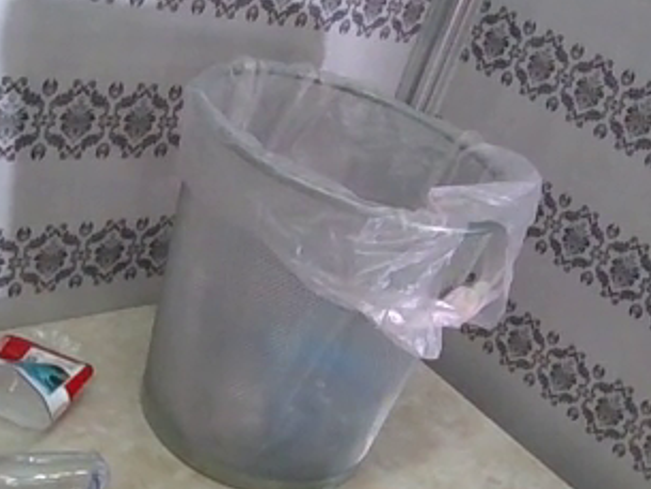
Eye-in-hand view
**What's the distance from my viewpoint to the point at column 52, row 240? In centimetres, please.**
roughly 73.9 cm

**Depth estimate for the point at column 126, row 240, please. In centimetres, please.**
roughly 79.7 cm

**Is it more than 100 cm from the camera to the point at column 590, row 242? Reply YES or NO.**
NO

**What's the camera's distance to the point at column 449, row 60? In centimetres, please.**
roughly 92.3 cm

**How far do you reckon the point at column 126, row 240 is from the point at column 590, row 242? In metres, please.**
roughly 0.455 m

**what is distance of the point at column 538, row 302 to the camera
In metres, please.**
roughly 0.887 m

